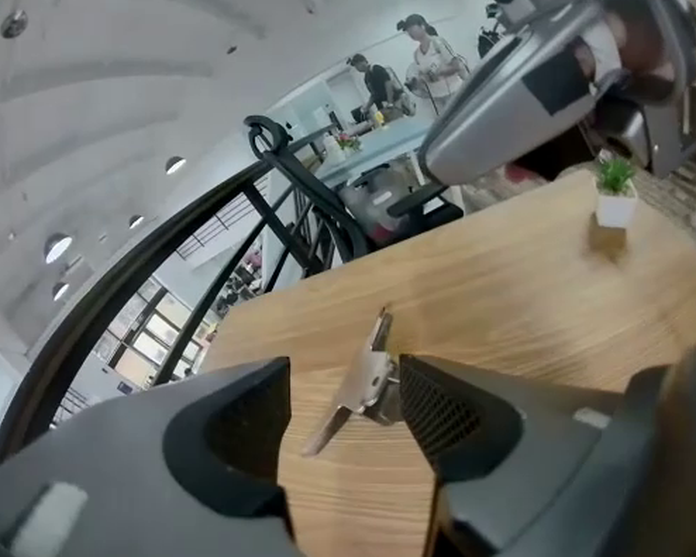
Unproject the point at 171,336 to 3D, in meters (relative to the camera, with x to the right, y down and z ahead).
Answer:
(-6.742, 2.362, 6.734)

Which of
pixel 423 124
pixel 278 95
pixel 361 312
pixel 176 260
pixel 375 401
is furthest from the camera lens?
pixel 176 260

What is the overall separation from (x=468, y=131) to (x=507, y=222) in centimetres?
26.7

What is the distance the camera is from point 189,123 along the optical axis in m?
3.968

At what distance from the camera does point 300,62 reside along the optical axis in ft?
11.119

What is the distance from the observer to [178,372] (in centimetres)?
635.1

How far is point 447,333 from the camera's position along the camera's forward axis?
209 mm

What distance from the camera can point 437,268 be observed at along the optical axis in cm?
27.5

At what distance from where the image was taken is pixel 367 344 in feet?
0.742

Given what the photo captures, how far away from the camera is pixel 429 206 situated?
0.900 m

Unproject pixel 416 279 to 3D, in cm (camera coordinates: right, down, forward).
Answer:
(9.3, 0.3, 28.2)

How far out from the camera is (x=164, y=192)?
528.0cm

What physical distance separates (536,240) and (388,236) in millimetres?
679

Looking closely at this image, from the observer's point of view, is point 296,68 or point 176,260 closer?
point 296,68

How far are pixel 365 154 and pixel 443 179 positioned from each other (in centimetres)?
115.3

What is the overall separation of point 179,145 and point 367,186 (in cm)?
665.6

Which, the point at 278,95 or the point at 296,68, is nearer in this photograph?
the point at 296,68
